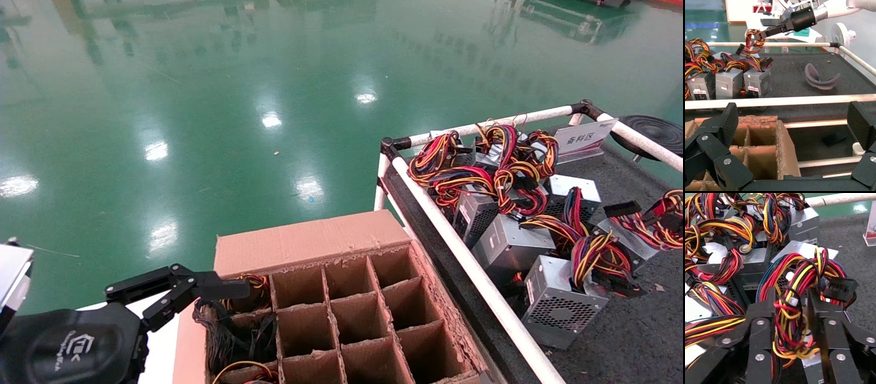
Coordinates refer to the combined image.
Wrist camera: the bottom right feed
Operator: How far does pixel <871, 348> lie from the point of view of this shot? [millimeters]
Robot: 92mm
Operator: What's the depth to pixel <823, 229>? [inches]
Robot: 24.4in
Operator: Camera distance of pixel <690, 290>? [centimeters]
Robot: 30.3cm
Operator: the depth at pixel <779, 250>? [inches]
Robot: 15.1in
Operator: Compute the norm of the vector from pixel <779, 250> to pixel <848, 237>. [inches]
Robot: 11.0in
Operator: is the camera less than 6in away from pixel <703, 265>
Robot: no
